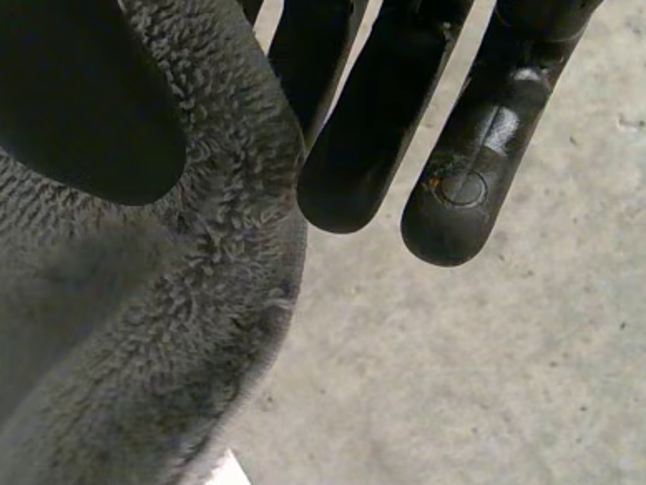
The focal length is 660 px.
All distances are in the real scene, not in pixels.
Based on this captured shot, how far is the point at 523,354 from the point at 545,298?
0.206 ft

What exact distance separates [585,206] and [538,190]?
47 mm

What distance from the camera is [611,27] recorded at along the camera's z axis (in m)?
0.697

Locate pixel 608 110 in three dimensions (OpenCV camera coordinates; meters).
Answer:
(0.285, -0.133, 0.694)

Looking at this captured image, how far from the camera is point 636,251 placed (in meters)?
0.682

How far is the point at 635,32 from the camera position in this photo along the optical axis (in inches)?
27.19

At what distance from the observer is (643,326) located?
67.8 cm

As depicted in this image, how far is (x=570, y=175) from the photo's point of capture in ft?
2.304

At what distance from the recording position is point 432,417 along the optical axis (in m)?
0.730

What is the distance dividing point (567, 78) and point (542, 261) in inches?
7.48

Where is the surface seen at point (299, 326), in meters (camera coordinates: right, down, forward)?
(-0.029, 0.099, 0.776)

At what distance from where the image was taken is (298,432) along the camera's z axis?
2.534 ft

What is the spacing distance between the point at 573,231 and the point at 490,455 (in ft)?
0.817

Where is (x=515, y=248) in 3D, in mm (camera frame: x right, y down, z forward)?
(200, 6, 714)

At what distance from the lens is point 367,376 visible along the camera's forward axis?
0.752 m

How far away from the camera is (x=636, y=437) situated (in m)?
0.674

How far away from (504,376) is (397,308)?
0.130m
